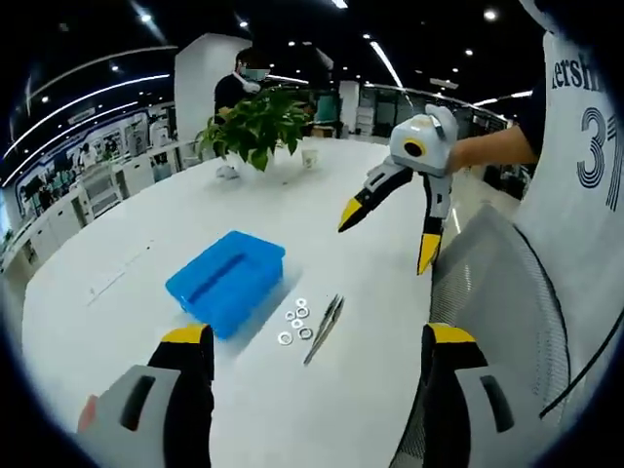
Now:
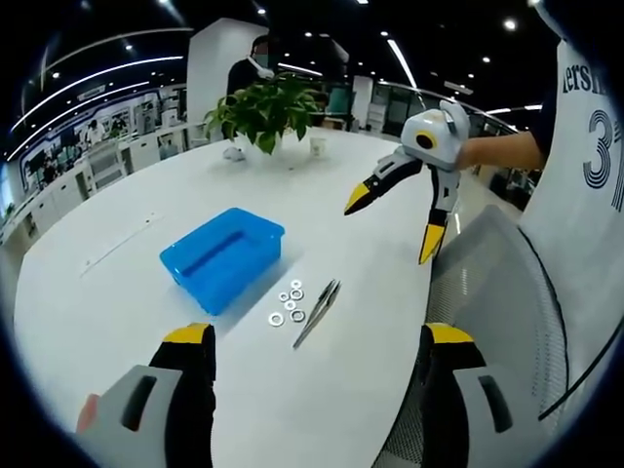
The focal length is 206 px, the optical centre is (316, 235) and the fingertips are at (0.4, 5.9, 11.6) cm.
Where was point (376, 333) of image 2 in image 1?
[381, 346]
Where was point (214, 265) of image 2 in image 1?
[218, 289]
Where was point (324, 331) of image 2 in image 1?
[331, 347]
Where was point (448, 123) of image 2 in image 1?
[436, 127]
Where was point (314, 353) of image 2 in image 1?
[323, 368]
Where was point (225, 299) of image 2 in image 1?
[233, 323]
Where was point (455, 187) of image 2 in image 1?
[448, 193]
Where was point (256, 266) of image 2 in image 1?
[260, 288]
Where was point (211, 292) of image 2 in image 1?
[217, 317]
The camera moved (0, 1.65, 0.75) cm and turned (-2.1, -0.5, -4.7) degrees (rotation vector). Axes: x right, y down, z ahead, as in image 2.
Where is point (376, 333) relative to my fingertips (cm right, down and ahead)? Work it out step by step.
Same point in image 1: (381, 346)
Lens distortion: too large to triangulate
Depth by eye ≈ 23.4 cm
Right of the camera ≈ 7.8 cm
Down from the camera ≈ 12.6 cm
Offset = (right, down, depth) − fingertips = (7.8, 12.6, 23.4) − (0.4, 5.9, 11.6) = (7.4, 6.7, 11.8) cm
If I closed now, would that point be between the fingertips? no
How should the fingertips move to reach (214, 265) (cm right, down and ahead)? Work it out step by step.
Same point in image 1: (218, 289)
Lens distortion: small
With the camera's turn undone = (218, 289) rotated by (2.1, 0.5, 4.7) degrees = (217, 273)
Shift in y = 273 − 265 = 8 px, too small to triangulate
Depth by eye ≈ 30.0 cm
Right of the camera ≈ -16.2 cm
Down from the camera ≈ 4.9 cm
Offset = (right, down, depth) − fingertips = (-16.2, 4.9, 30.0) − (0.4, 5.9, 11.6) = (-16.6, -1.0, 18.4) cm
If I closed now, would that point be between the fingertips? no
